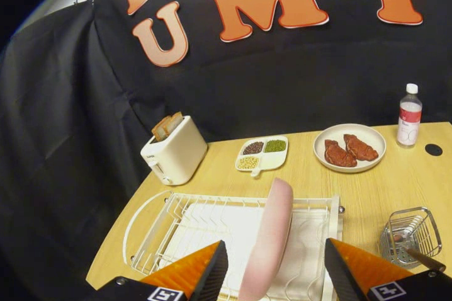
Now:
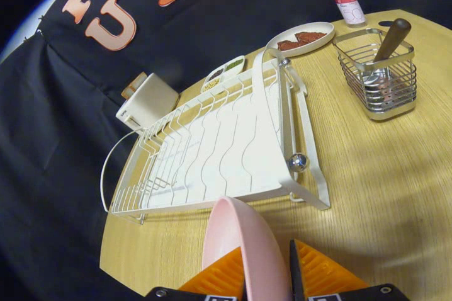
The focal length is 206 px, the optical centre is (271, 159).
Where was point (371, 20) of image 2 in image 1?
[420, 138]
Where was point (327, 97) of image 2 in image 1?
[355, 236]
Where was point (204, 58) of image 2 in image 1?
[244, 117]
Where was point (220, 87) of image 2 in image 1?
[267, 197]
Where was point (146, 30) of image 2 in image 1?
[196, 59]
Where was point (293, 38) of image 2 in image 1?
[342, 140]
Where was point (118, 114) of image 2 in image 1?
[145, 153]
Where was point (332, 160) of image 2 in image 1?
hidden
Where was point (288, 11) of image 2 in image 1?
[346, 98]
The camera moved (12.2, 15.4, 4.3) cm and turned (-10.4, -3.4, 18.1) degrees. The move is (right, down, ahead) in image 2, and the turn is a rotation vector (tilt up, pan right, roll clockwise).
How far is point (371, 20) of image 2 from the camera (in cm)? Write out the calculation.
Same point in image 1: (420, 138)
Lens distortion: too large to triangulate
Depth ≈ 38.8 cm
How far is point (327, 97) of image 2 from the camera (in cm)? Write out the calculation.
Same point in image 1: (355, 236)
Lens distortion: too large to triangulate
Depth ≈ 30.0 cm
